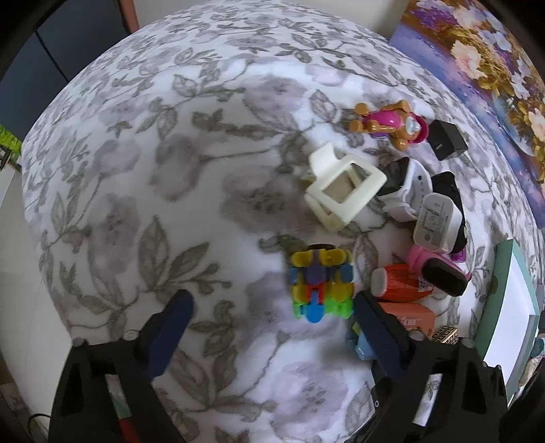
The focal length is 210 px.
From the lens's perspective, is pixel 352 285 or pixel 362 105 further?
pixel 362 105

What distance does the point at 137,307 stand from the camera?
12.5 centimetres

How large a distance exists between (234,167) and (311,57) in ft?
0.65

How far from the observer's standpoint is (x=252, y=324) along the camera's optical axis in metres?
0.13

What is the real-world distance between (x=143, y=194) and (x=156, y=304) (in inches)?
3.37

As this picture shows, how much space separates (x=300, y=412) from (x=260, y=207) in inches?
6.22

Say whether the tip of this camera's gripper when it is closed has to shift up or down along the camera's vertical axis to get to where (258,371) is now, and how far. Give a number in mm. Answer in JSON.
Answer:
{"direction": "down", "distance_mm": 59}

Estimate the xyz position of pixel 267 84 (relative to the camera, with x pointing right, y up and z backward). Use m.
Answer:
(-0.004, 0.152, -0.174)

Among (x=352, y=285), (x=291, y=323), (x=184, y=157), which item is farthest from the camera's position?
(x=184, y=157)

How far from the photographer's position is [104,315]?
0.12m

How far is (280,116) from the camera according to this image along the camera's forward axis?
16.4cm

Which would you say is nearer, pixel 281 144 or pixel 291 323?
pixel 291 323

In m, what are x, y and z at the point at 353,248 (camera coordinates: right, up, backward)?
(0.059, -0.010, -0.143)

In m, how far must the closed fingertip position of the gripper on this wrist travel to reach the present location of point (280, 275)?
0.01

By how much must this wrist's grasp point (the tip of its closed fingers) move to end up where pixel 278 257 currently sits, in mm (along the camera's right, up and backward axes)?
(5, 19, -8)

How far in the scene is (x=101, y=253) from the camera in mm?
131

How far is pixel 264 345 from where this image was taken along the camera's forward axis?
4.94 inches

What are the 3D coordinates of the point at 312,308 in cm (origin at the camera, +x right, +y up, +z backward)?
(2.1, -3.9, -10.3)

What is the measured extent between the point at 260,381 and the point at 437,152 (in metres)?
0.28

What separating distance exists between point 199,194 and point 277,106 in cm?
10.8

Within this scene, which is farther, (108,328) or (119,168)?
(119,168)

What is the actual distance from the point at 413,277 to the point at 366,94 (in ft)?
0.65

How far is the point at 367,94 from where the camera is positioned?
0.590 feet

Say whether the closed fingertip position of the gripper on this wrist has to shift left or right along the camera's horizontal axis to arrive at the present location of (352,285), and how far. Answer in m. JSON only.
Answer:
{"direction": "right", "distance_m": 0.045}

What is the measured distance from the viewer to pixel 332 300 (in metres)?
0.11

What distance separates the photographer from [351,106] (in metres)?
0.17

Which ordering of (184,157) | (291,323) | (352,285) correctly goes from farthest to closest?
(184,157) → (291,323) → (352,285)
